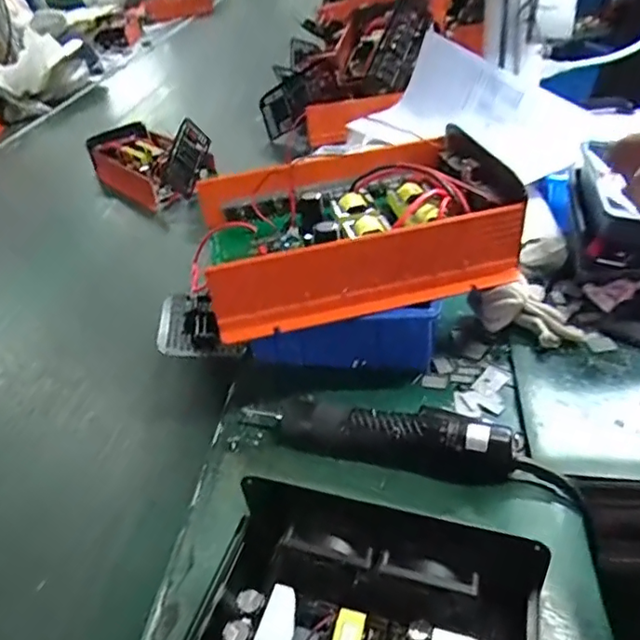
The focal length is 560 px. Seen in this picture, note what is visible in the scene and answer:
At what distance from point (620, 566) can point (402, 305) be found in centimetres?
75.7

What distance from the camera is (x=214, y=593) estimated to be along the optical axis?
35.1cm

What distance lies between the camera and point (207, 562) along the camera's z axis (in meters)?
0.416

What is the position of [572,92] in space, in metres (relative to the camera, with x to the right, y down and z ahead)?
(0.370, -0.333, 0.822)

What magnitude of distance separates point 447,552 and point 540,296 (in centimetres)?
35.3

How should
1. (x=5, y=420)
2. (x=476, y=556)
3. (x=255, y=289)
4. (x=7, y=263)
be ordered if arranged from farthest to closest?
(x=7, y=263)
(x=5, y=420)
(x=255, y=289)
(x=476, y=556)

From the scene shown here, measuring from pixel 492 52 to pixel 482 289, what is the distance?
14.99 inches

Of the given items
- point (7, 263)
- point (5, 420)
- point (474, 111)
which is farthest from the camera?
point (7, 263)

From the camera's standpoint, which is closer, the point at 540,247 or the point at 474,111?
the point at 540,247

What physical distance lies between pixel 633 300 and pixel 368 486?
0.344 meters

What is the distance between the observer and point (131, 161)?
96.0 cm

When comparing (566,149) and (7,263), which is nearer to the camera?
(566,149)

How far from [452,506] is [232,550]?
178mm

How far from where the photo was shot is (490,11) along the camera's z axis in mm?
692

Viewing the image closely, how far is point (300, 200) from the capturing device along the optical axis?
1.915 ft

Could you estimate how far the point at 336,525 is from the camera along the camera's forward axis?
13.23 inches

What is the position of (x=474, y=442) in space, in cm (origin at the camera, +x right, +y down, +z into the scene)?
(12.3, 9.7, 44.4)

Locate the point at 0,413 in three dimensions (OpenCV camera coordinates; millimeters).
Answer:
(-338, 99, 593)

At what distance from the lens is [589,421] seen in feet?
1.649

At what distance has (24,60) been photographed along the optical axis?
1.323m

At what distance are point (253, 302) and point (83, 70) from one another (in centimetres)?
113.3

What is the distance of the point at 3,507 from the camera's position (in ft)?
1.727

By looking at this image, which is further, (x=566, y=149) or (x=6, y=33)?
(x=6, y=33)
